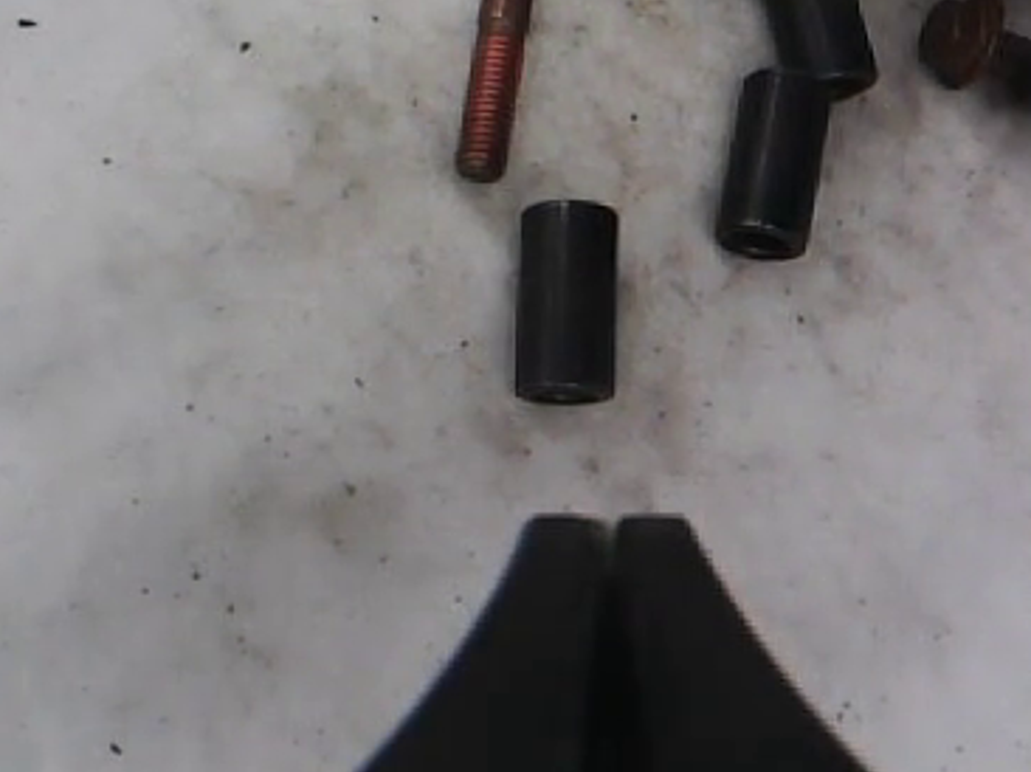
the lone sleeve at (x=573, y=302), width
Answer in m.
My estimate is 0.017m.

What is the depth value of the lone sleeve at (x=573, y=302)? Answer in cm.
Its depth is about 23.7cm.

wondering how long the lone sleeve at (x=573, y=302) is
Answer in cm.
Roughly 3.5cm.

